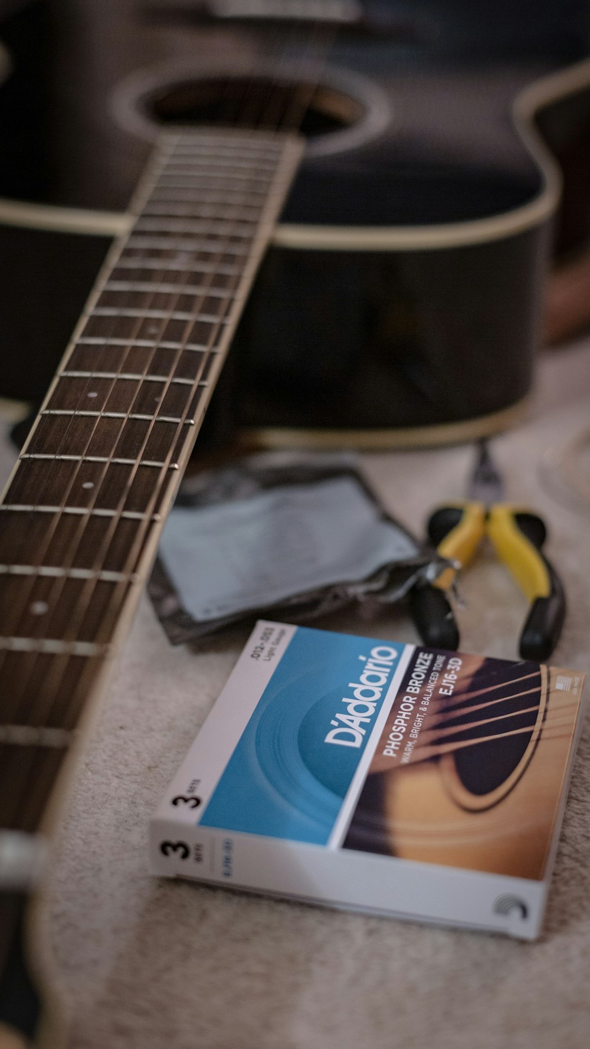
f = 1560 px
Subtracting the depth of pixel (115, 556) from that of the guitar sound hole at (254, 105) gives 30.7cm.
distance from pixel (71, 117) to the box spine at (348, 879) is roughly 40.6cm
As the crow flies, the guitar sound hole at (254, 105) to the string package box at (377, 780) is 40.8cm.
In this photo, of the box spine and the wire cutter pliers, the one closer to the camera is the box spine.
